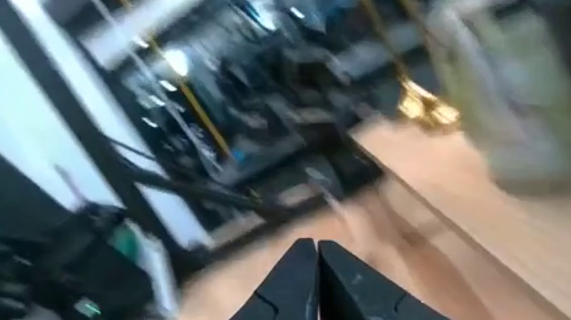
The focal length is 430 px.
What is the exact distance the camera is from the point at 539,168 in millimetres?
182

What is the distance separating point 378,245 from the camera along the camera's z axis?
536 millimetres

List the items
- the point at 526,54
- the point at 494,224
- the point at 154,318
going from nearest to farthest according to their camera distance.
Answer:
1. the point at 526,54
2. the point at 494,224
3. the point at 154,318

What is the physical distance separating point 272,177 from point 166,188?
0.434 metres

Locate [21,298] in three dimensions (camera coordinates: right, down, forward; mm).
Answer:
(-468, 246, 739)

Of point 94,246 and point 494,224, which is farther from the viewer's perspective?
point 94,246

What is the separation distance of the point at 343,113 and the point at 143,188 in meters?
0.403

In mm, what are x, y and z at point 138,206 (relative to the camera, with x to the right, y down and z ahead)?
(-263, 85, 763)

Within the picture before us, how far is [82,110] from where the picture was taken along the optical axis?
0.743 m

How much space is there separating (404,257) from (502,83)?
1.124 feet

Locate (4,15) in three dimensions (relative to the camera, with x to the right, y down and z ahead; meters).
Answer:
(-0.464, -0.239, 0.710)

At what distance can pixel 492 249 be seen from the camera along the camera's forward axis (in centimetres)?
17.5

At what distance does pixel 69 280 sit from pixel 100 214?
0.153 m

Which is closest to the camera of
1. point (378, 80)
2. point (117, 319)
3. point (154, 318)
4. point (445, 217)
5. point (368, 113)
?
point (445, 217)

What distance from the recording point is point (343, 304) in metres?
0.076

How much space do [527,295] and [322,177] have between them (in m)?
0.642

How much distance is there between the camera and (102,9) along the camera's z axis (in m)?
2.834

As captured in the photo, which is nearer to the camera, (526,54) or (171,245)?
(526,54)

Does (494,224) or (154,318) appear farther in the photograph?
(154,318)

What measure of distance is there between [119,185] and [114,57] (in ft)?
7.944

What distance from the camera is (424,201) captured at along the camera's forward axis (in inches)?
9.83

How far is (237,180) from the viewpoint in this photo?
114.0cm

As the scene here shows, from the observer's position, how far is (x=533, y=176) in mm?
187
